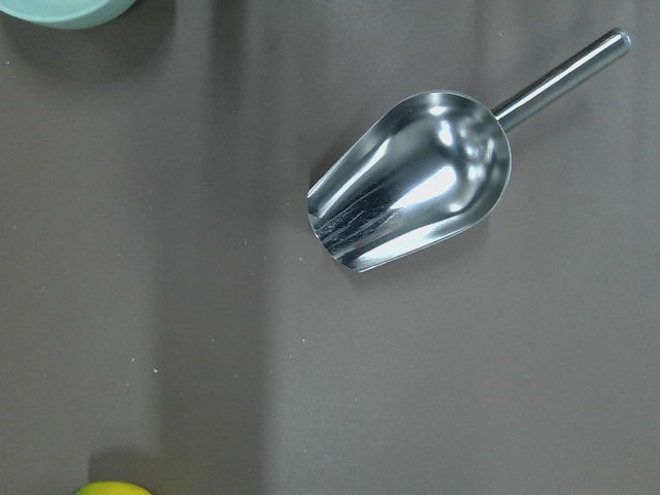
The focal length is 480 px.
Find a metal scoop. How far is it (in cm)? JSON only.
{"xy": [427, 172], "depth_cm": 33.2}
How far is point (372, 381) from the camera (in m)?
0.368
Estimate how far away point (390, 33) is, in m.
0.356
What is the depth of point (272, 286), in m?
0.366
